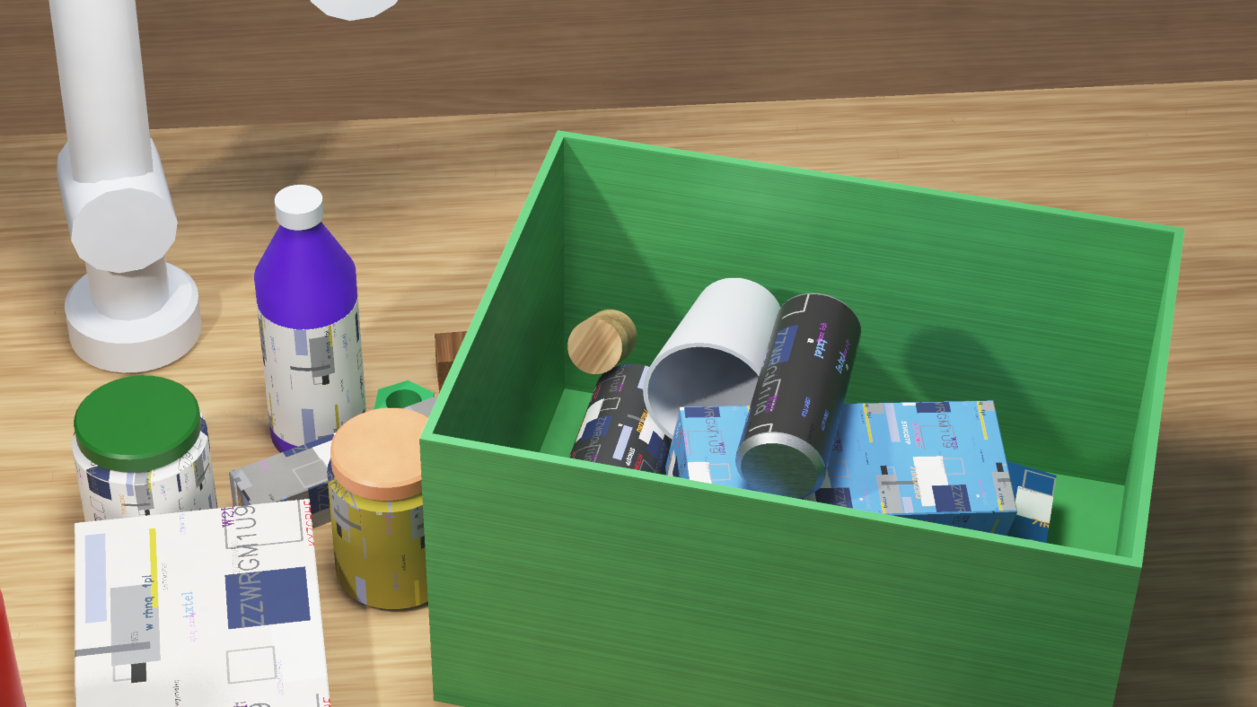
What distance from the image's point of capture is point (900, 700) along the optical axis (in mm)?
1464

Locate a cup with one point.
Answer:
[708,370]

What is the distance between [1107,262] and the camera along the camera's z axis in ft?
5.239

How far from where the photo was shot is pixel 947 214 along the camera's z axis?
1.603m

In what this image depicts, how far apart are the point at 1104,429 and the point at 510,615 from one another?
0.440m

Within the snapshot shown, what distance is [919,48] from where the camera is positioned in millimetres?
3265

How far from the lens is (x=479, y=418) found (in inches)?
60.33

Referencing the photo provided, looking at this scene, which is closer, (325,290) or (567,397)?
(325,290)

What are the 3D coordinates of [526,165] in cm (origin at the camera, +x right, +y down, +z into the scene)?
(-7.9, -14.6, 197.7)

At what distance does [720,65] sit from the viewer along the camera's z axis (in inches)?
127.21

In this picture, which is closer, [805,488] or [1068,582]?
[1068,582]

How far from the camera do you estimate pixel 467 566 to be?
58.23 inches

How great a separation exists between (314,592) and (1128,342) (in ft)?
1.769

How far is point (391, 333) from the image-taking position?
1825 mm

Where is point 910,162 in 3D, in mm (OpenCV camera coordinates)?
(220, -149, 1987)

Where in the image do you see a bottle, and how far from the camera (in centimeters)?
[308,325], 164.1 centimeters

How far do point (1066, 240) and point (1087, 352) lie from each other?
0.090 meters

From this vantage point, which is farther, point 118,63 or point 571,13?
point 571,13

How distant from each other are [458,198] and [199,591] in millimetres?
485
